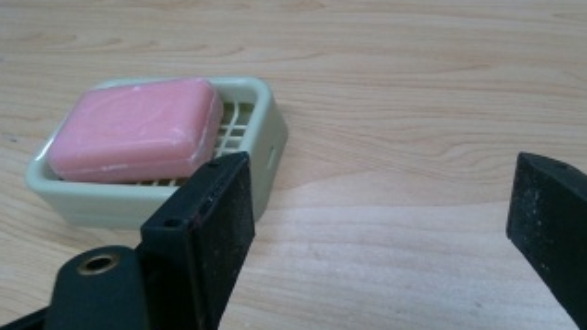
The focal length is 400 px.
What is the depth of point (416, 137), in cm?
22.7
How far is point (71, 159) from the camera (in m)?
0.193
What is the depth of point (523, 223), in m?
0.092
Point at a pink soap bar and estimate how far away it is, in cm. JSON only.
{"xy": [137, 131], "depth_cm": 19.4}
